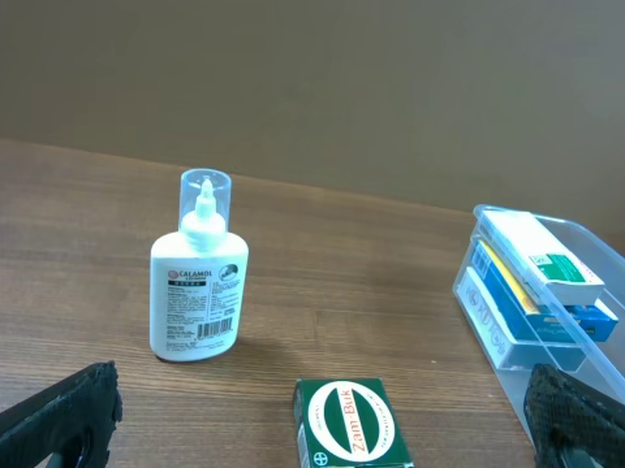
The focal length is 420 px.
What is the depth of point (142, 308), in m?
0.346
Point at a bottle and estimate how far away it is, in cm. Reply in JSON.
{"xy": [198, 254], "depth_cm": 26.3}
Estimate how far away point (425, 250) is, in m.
0.538
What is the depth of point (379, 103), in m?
0.579
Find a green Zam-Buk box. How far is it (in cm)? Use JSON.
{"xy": [345, 423], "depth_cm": 26.2}
